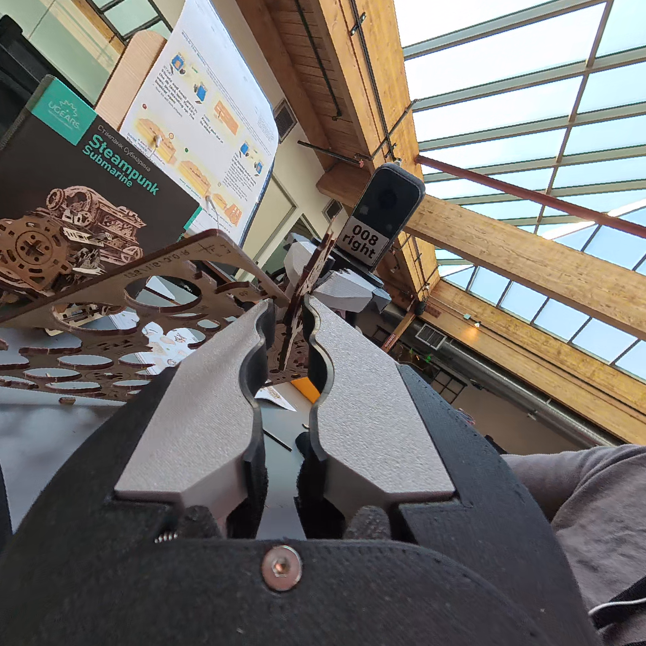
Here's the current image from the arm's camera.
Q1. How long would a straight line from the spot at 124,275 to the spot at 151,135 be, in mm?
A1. Roughly 525 millimeters.

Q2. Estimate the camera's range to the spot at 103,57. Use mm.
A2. That's 3464 millimeters.

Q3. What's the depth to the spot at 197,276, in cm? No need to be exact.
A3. 12 centimeters from the camera.

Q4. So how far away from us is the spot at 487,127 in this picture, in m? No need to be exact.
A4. Depth: 5.20 meters.

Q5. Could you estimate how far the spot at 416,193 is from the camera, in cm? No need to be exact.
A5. Roughly 28 centimeters.

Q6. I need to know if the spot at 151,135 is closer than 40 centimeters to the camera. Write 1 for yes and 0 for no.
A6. 0

